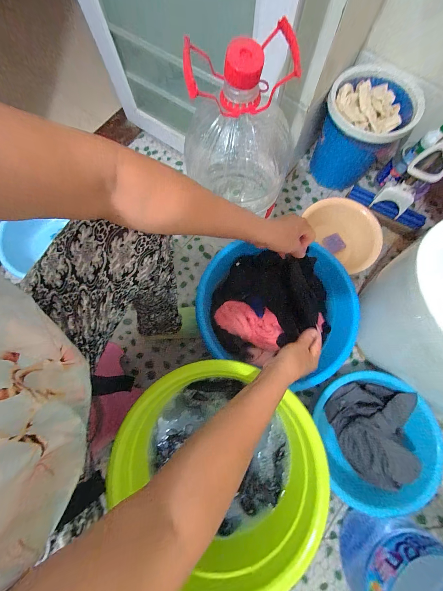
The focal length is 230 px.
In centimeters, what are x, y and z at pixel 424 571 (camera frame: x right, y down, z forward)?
(40.1, 54.6, 44.7)

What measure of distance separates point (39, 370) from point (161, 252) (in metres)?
0.23

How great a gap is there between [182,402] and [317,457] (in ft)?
0.95

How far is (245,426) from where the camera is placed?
0.936ft

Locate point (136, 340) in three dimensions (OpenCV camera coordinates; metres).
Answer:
(-0.290, 0.155, 0.771)

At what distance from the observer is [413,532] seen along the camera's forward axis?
0.52 m

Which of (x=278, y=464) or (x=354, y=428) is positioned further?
(x=354, y=428)

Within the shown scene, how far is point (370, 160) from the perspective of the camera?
0.75 meters

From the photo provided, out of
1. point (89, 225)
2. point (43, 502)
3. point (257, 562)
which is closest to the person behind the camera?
point (43, 502)

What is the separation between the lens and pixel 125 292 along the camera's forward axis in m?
0.38

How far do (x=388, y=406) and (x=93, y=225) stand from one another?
0.82 m

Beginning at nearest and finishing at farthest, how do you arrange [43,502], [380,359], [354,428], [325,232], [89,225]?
[43,502], [89,225], [354,428], [380,359], [325,232]

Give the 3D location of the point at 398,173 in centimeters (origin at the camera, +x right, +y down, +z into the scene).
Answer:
(63.1, -43.6, 80.7)

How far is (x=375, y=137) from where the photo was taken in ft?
2.14

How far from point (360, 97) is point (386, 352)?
0.79 m

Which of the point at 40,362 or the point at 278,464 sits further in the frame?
the point at 278,464

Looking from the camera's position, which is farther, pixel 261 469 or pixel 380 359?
pixel 380 359

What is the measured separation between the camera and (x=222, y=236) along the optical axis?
35.1 centimetres

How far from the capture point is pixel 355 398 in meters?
0.67

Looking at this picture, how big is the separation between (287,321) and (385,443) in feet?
1.31

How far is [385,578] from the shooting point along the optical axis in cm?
46.2

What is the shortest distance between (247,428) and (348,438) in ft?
1.77

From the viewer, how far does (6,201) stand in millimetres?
194
